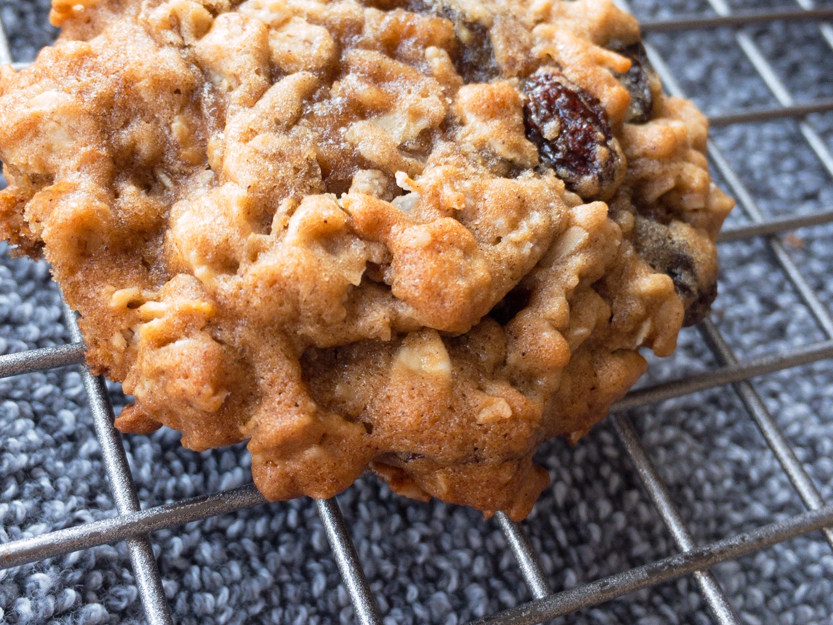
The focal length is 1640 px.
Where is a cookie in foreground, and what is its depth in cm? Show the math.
Pixel: (355, 184)
Endpoints: (51, 48), (672, 333)
Size in the image = √((672 − 51)² + (333 − 48)²) = 683 px
True size ≈ 6.5 cm
Depth = focal length × true size ÷ size in the image = 1640 × 6.5 ÷ 683 = 15.6 cm
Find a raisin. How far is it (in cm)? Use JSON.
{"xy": [446, 4], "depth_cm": 16.9}
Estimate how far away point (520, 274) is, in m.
0.153
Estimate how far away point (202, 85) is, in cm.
15.8
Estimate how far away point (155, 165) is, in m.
0.156
